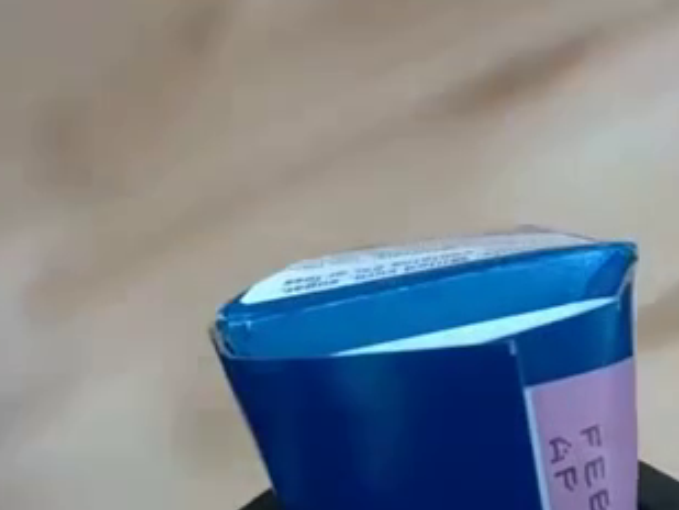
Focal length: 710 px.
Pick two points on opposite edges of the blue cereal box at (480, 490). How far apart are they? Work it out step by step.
Physical size ≈ 3.0 cm
Edge pixels: (281, 500), (634, 484)
Size in the image = sqrt((634 - 281)^2 + (500 - 484)^2) = 353 px
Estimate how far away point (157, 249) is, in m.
0.236
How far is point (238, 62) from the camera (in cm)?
23.4
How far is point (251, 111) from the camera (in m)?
0.236
